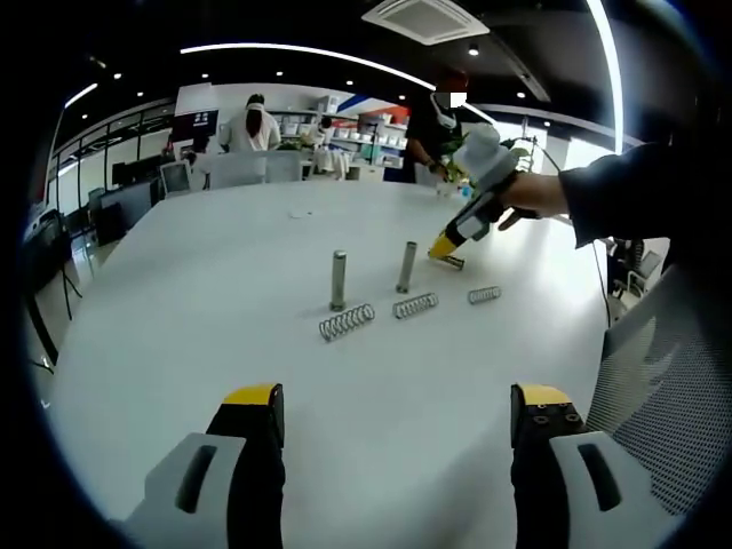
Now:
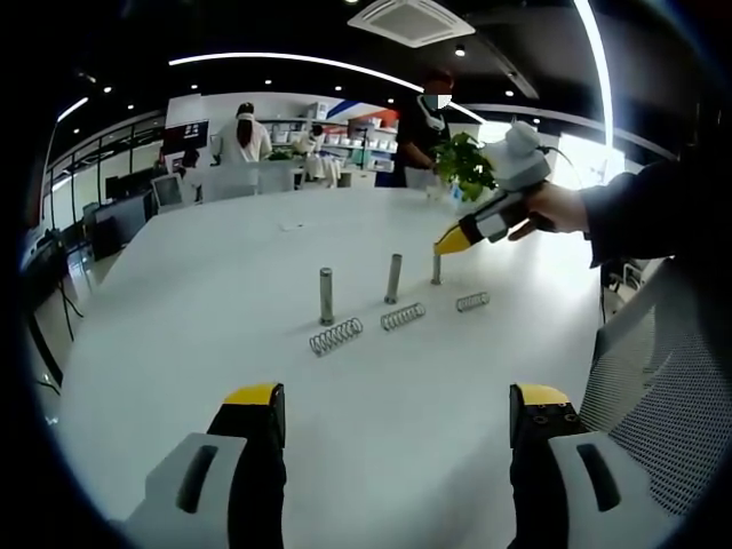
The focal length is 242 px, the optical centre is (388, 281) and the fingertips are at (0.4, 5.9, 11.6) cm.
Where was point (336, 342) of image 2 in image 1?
[346, 328]
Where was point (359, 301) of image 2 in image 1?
[372, 287]
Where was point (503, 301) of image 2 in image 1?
[513, 296]
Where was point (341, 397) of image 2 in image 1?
[350, 385]
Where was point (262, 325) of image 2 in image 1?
[269, 309]
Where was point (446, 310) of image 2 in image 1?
[458, 302]
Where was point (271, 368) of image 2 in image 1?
[277, 355]
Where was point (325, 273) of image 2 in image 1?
[339, 256]
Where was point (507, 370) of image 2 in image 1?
[516, 365]
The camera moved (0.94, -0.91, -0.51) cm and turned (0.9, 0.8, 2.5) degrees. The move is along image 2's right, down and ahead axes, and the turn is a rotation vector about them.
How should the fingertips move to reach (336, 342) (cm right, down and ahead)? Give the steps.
Same point in image 1: (346, 328)
Lens distortion: small
With the camera's turn undone = (346, 328) rotated by (-0.9, -0.8, -2.5) degrees = (345, 334)
Disparity in x = 345 - 336 = 9 px, too small to triangulate
Depth ≈ 21.3 cm
Right of the camera ≈ -4.8 cm
Down from the camera ≈ 5.7 cm
Offset = (right, down, depth) - fingertips = (-4.8, 5.7, 21.3) - (0.4, 5.9, 11.6) = (-5.2, -0.2, 9.7) cm
Is that point where the fingertips would close? no
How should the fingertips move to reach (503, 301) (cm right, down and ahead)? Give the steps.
Same point in image 1: (513, 296)
Lens distortion: small
With the camera's turn undone = (513, 296) rotated by (-0.9, -0.8, -2.5) degrees = (509, 294)
Disparity in y = 294 - 301 = -7 px, too small to triangulate
Depth ≈ 31.6 cm
Right of the camera ≈ 16.4 cm
Down from the camera ≈ 2.9 cm
Offset = (right, down, depth) - fingertips = (16.4, 2.9, 31.6) - (0.4, 5.9, 11.6) = (16.0, -3.0, 20.0) cm
Is that point where the fingertips would close? no
